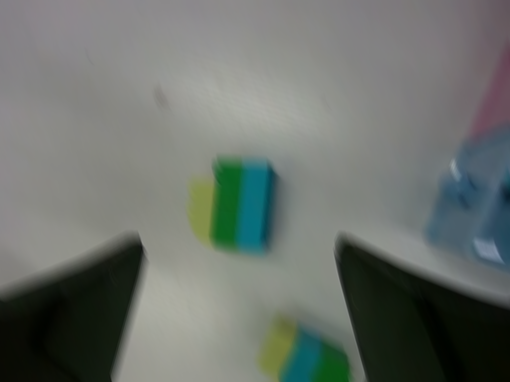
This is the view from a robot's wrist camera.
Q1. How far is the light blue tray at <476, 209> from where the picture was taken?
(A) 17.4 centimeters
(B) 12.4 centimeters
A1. A

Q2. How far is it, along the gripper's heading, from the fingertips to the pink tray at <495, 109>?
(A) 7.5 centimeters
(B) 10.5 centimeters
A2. B

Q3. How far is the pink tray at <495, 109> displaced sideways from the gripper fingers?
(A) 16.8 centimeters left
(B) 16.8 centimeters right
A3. B

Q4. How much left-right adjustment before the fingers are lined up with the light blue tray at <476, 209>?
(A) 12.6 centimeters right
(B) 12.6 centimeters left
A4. A

